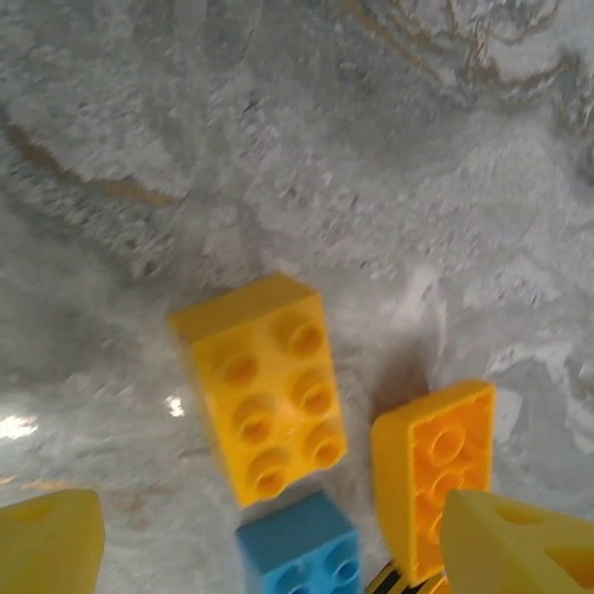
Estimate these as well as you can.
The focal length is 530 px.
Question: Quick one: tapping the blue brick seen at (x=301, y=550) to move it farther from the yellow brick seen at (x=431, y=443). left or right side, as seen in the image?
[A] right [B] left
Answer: [A]

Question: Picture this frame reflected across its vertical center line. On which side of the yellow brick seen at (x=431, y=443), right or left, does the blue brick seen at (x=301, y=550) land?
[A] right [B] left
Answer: [A]

